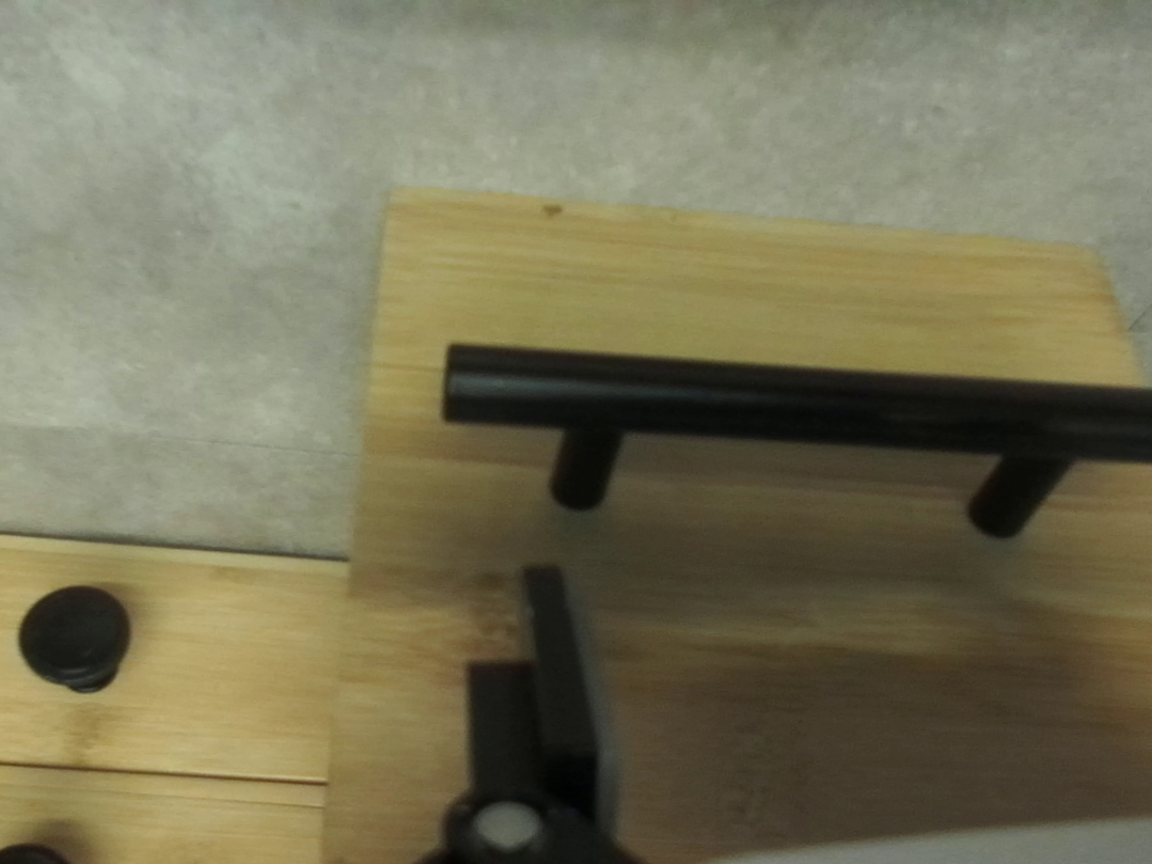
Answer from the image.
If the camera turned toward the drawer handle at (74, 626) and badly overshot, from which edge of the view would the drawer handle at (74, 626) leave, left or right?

Right

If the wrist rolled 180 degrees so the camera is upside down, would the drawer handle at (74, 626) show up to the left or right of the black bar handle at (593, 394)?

Right

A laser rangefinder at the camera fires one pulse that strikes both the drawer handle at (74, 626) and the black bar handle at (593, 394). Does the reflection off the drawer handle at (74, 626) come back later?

Yes

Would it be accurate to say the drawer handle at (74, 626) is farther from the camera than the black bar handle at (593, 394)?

Yes

